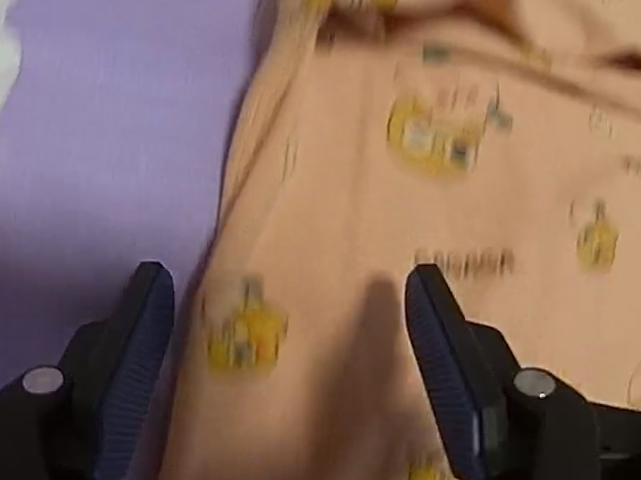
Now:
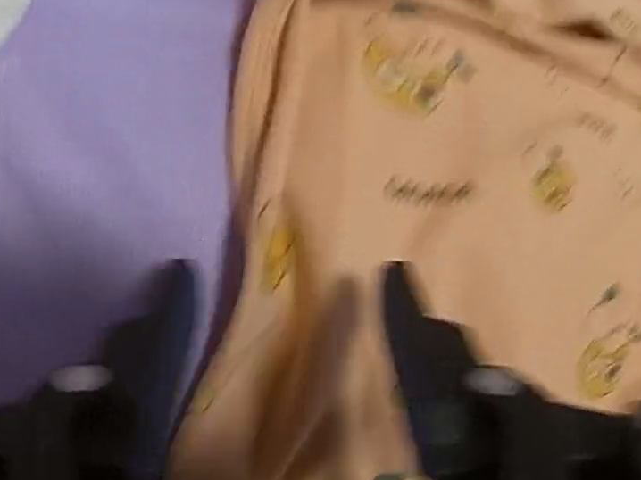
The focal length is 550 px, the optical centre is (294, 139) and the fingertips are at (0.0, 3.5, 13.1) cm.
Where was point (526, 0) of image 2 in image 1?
[567, 36]
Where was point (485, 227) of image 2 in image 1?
[526, 297]
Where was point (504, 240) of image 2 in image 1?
[547, 309]
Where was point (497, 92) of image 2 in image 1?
[537, 142]
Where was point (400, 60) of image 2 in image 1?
[431, 115]
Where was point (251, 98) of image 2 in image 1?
[259, 167]
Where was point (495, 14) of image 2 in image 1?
[533, 54]
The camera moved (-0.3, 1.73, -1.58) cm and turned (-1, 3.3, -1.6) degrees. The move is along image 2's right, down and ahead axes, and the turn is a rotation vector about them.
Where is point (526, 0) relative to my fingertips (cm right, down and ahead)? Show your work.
Same point in image 1: (567, 36)
Lens distortion: too large to triangulate
Depth by eye ≈ 22.0 cm
Right of the camera ≈ 10.1 cm
Down from the camera ≈ -6.1 cm
From the fingertips = (right, down, depth) - fingertips = (10.1, -6.1, 22.0) - (0.0, 3.5, 13.1) = (10.1, -9.6, 8.9) cm
Between the fingers? no
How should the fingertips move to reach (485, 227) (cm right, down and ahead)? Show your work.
Same point in image 1: (526, 297)
Lens distortion: too large to triangulate
Depth by eye ≈ 16.5 cm
Right of the camera ≈ 6.0 cm
Down from the camera ≈ 2.8 cm
From the fingertips = (right, down, depth) - fingertips = (6.0, 2.8, 16.5) - (0.0, 3.5, 13.1) = (6.0, -0.7, 3.4) cm
Between the fingers? no
